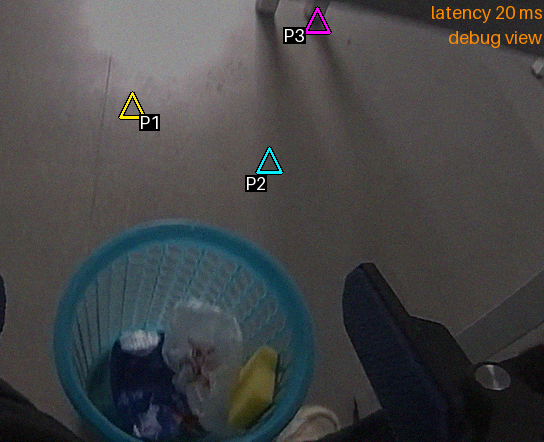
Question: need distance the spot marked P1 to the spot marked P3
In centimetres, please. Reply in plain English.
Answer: The real-world distance between the spot marked P1 and the spot marked P3 is approximately 70.1cm.

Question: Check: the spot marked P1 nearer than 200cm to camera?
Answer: yes

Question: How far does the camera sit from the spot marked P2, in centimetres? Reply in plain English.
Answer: The spot marked P2 is at a depth of 104.0cm.

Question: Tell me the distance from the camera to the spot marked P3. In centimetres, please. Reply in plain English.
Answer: The spot marked P3 appears at a camera distance of 143.0cm.

